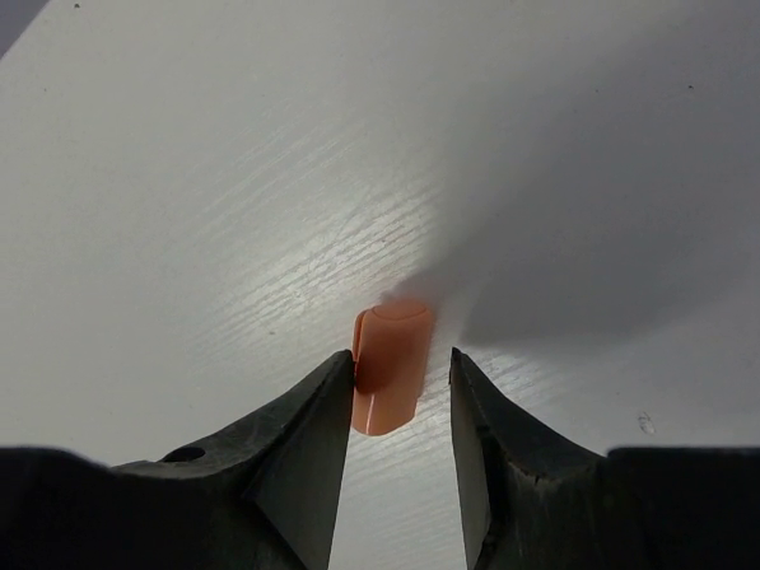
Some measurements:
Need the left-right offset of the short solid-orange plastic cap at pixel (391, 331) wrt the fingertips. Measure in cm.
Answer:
0.2 cm to the left
